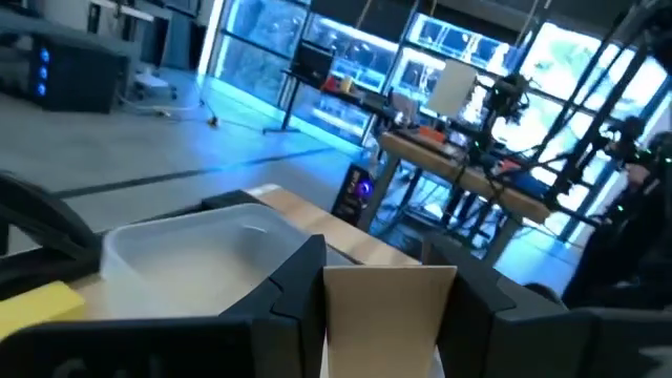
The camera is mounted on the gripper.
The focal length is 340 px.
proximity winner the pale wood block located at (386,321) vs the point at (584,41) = pale wood block located at (386,321)
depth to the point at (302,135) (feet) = 15
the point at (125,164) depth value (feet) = 7
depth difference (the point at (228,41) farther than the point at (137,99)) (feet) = 6
